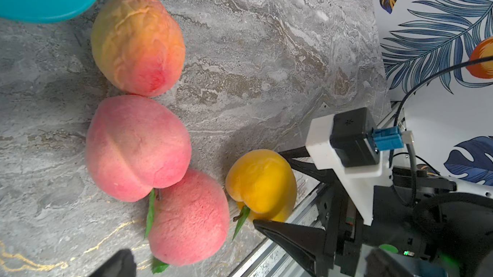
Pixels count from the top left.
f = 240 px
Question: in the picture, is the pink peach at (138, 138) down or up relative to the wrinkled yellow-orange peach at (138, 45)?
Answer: down

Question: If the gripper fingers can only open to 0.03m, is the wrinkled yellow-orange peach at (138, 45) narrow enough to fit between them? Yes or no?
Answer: no

